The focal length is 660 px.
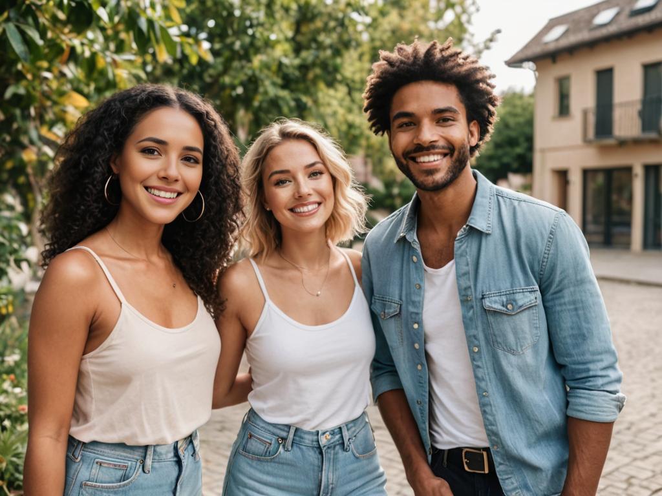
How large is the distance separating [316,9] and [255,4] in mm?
1553

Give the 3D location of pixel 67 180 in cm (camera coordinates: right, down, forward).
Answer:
(-98, -25, 244)

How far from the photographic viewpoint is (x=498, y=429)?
8.08 ft

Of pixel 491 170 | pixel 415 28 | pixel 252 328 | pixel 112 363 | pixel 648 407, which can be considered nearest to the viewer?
pixel 112 363

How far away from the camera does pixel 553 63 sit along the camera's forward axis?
25.1 meters

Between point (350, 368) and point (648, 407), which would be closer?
point (350, 368)

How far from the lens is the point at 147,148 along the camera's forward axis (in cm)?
239

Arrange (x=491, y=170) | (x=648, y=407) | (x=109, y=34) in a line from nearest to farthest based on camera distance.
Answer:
(x=109, y=34) < (x=648, y=407) < (x=491, y=170)

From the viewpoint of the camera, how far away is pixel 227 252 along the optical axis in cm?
287

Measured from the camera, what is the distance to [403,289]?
271 centimetres

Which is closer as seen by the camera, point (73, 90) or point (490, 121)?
point (490, 121)

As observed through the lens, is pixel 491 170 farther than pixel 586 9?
Yes

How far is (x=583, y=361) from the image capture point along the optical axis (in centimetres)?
236

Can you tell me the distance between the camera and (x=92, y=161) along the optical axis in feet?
7.87

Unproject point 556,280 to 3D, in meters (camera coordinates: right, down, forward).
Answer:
(0.82, 0.12, 2.37)

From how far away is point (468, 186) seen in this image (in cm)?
268

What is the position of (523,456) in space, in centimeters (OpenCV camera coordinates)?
(72, 78, 244)

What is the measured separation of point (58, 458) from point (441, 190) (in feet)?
5.52

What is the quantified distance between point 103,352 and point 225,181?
2.98ft

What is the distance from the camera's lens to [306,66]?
29.7ft

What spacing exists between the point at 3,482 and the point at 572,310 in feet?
10.6

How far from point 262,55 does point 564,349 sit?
6511mm

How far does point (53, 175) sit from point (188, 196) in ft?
1.79
